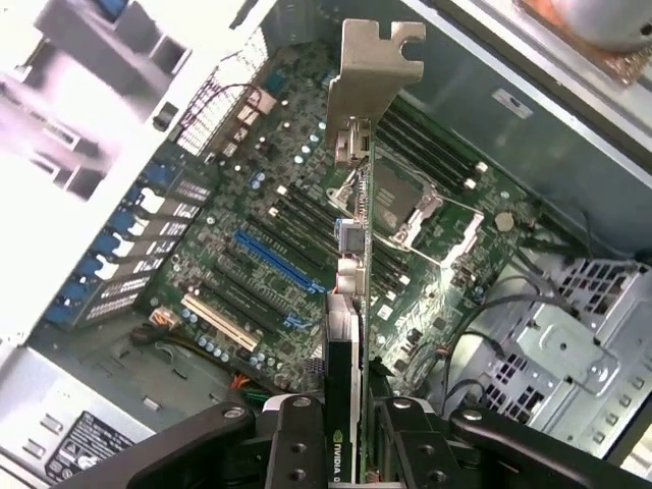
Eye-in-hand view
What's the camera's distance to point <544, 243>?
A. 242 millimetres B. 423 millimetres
B.
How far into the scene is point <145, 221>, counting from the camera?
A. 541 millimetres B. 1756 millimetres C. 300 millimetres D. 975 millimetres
C.
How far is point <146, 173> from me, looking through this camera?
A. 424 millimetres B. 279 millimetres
B.
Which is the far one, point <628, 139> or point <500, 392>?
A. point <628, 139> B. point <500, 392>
B.
